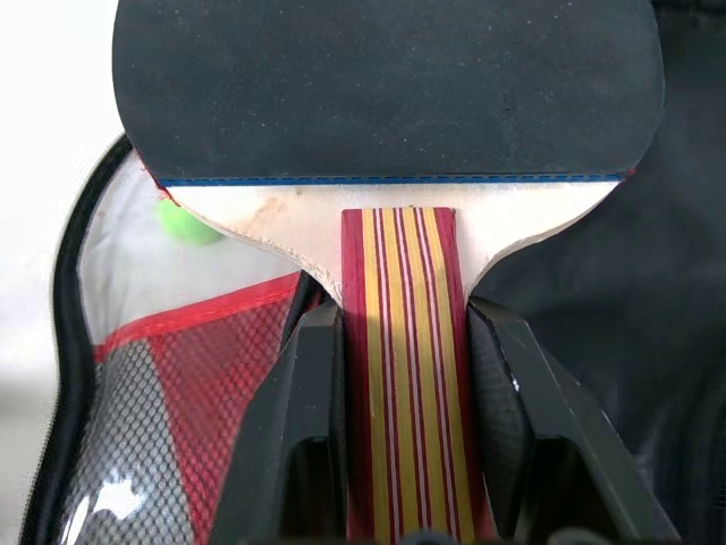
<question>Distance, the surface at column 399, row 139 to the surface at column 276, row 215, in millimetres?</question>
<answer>35</answer>
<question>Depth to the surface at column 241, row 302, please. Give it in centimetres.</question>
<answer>21.1</answer>
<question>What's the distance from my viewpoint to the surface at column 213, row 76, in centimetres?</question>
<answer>10.8</answer>
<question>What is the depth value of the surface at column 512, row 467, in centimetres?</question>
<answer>6.5</answer>
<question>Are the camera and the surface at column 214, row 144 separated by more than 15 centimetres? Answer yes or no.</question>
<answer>No</answer>
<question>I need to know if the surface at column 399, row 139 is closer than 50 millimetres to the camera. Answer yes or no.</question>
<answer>No</answer>
